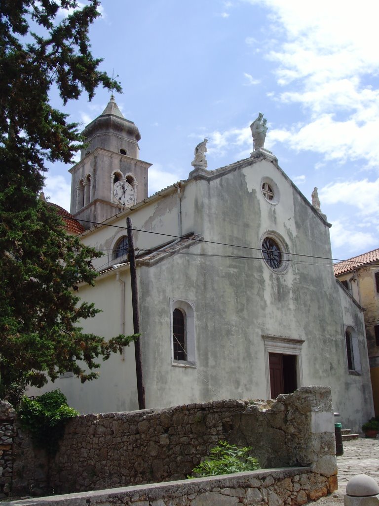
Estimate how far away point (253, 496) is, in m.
6.852
